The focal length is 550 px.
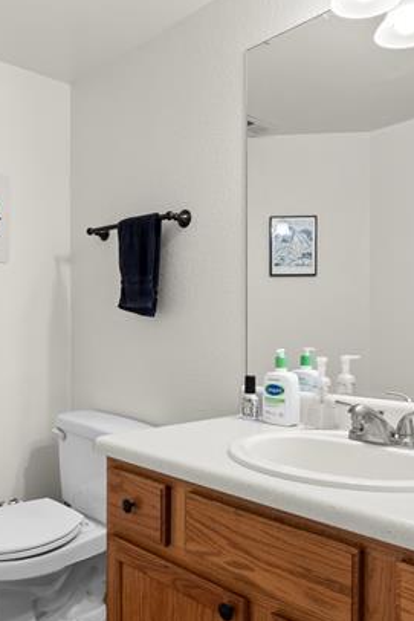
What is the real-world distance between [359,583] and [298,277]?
0.97 meters

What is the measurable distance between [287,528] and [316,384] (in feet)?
2.15

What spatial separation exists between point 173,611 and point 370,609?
49cm

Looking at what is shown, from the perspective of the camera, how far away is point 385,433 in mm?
1333

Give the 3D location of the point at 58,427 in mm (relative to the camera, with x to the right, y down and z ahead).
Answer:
(-628, 495, 2230)

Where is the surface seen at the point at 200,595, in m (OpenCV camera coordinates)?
(-0.02, 0.60, 1.13)

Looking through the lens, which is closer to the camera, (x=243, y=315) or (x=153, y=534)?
(x=153, y=534)

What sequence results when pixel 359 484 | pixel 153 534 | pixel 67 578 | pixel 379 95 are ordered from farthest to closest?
pixel 67 578 → pixel 379 95 → pixel 153 534 → pixel 359 484

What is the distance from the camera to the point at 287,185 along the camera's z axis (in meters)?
1.73

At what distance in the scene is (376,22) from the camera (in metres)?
1.56

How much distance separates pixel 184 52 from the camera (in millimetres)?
2028

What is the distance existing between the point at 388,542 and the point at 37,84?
2334 millimetres

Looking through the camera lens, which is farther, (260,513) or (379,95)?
(379,95)

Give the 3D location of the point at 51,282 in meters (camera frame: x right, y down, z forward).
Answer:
(-0.73, -0.13, 2.47)

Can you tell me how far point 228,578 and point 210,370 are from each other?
2.95 feet

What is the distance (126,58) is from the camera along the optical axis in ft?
7.46

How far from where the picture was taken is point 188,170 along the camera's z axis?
2.00 metres

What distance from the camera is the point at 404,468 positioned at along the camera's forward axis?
1260mm

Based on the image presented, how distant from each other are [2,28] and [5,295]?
3.41 ft

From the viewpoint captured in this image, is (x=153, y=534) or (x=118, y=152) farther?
(x=118, y=152)

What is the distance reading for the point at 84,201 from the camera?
97.3 inches

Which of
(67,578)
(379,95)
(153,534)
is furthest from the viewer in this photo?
(67,578)

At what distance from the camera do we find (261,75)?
1.78 m
